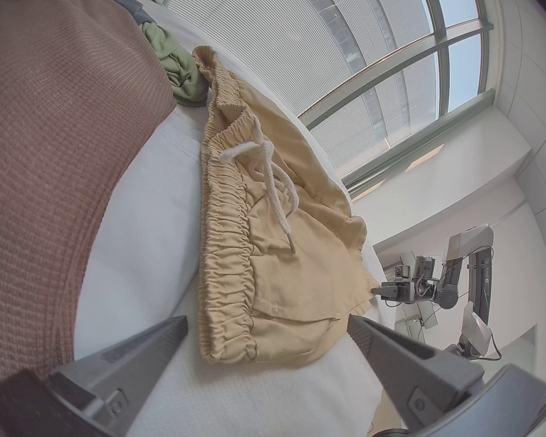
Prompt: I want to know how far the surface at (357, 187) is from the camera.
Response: Maybe 199.9 centimeters.

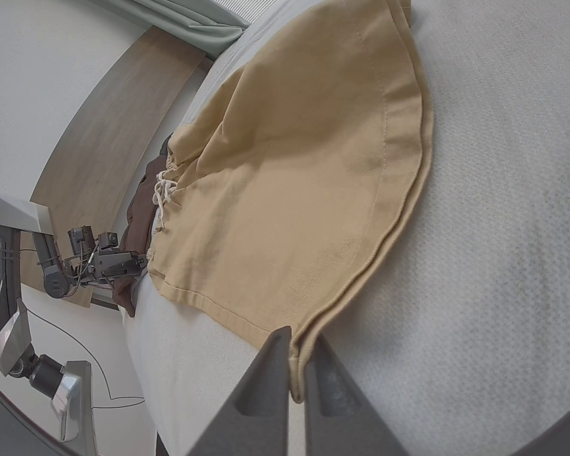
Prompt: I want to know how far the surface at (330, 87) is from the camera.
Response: Maybe 10.9 centimeters.

